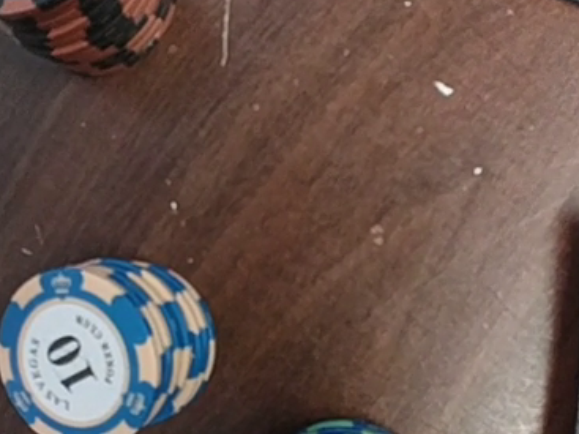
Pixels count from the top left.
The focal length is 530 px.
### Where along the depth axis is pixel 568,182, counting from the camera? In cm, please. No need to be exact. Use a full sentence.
Pixel 568,182 is at a depth of 12 centimeters.

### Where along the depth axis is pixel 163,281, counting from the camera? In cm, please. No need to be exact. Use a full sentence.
Pixel 163,281 is at a depth of 12 centimeters.

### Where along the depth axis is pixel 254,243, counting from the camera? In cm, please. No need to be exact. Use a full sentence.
Pixel 254,243 is at a depth of 13 centimeters.

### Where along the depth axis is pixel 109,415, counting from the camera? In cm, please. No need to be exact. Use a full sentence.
Pixel 109,415 is at a depth of 10 centimeters.

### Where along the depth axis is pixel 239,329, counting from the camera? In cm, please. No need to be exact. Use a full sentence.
Pixel 239,329 is at a depth of 13 centimeters.

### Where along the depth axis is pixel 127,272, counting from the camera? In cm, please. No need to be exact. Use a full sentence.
Pixel 127,272 is at a depth of 11 centimeters.

